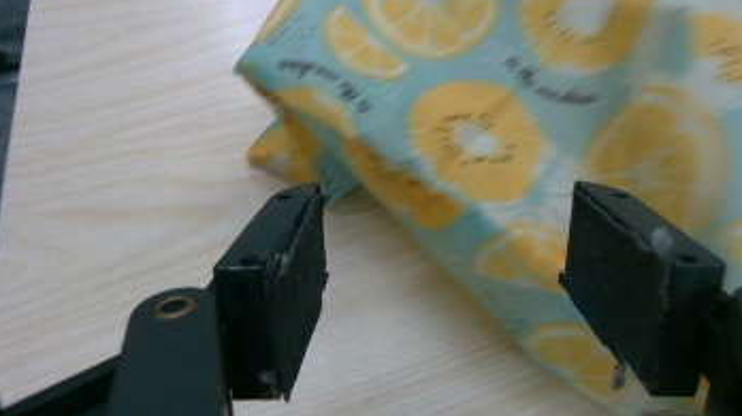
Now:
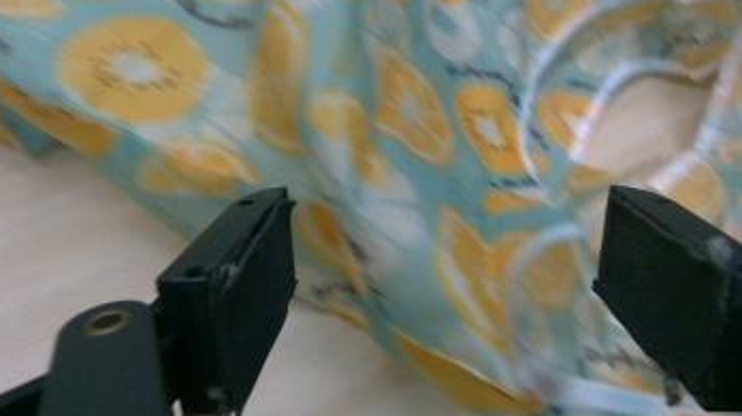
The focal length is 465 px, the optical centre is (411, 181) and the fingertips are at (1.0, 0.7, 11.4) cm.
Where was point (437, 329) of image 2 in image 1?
out of view
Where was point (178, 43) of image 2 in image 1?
[512, 115]
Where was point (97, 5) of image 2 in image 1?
[436, 68]
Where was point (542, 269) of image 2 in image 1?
out of view
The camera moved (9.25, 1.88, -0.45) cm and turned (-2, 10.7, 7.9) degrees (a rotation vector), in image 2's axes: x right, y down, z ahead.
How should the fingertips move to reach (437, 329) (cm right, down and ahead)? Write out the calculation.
Match in image 1: out of view, so can't triangulate
Depth ≈ 14.4 cm
Right of the camera = (x - centre x) · depth / focal length = (437 - 411) · 14.4 / 465 = 0.8 cm
Down from the camera = (y - centre y) · depth / focal length = (329 - 181) · 14.4 / 465 = 4.6 cm
Offset = (right, down, depth) - fingertips = (0.8, 4.6, 14.4) - (1.0, 0.7, 11.4) = (-0.2, 3.9, 3.0) cm
Between the fingers? no
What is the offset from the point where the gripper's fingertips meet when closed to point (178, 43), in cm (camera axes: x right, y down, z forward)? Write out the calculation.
Match in image 1: (512, 115)
Lens distortion: small
Corrected for the turn = (512, 115) rotated by (2, -10.7, -7.9) degrees = (413, 93)
Disparity in x = 413 - 178 = 235 px
Pixels from centre = 413 - 411 = 2 px
Depth = (focal length · move right - pixels from centre · move ahead) / disparity = (465 · 9.25 - 2 · (-0.45)) / 235 = (4301.25 - (-0.9)) / 235 = 4302.15 / 235 = 18.3 cm
Right of the camera = (x - centre x) · depth / focal length = (178 - 411) · 18.3 / 465 = -9.2 cm
Down from the camera = (y - centre y) · depth / focal length = (43 - 181) · 18.3 / 465 = -5.4 cm
Offset = (right, down, depth) - fingertips = (-9.2, -5.4, 18.3) - (1.0, 0.7, 11.4) = (-10.2, -6.1, 6.9) cm
Between the fingers? no
